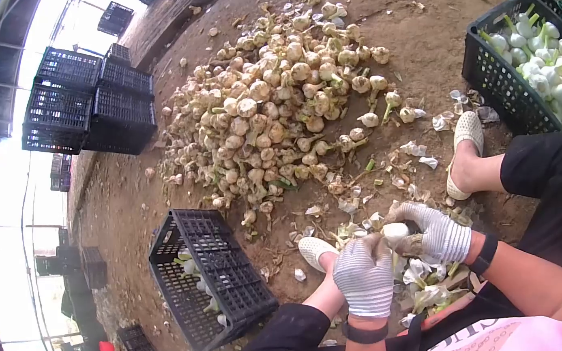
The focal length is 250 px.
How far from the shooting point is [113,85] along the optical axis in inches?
47.06

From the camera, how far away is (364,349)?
0.870 feet

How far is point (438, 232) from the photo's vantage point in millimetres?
283

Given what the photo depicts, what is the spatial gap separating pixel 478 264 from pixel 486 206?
13.68 inches

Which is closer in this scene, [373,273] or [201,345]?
[373,273]

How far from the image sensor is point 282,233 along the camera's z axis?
30.96 inches

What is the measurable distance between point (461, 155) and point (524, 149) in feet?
0.660

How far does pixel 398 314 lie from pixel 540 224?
476 mm

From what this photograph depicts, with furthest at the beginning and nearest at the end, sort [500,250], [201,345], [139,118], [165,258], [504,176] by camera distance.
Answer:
[139,118] > [165,258] > [201,345] > [504,176] > [500,250]

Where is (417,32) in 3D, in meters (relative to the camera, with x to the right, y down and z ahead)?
(0.416, -0.489, 0.632)

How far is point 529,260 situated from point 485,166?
9.50 inches

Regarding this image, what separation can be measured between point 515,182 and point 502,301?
20.9 centimetres

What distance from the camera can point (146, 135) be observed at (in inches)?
52.97

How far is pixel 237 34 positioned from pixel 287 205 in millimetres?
856

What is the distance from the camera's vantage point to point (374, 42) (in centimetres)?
68.9

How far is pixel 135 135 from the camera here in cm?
131.4

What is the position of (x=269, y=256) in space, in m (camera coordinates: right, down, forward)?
(-0.044, 0.265, 0.800)

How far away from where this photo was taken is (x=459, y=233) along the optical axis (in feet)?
0.875

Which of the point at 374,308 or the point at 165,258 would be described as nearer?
the point at 374,308

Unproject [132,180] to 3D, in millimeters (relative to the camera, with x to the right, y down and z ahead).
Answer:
(-1044, 10, 1513)

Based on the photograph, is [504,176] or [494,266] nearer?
[494,266]

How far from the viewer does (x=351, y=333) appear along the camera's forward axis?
286 millimetres

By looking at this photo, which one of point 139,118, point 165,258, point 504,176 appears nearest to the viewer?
point 504,176
